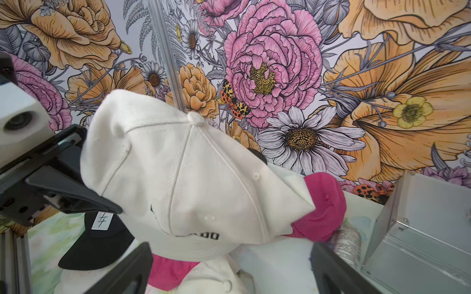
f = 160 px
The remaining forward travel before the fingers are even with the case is 10.4 cm.
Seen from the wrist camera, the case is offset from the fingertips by 29.5 cm to the right.
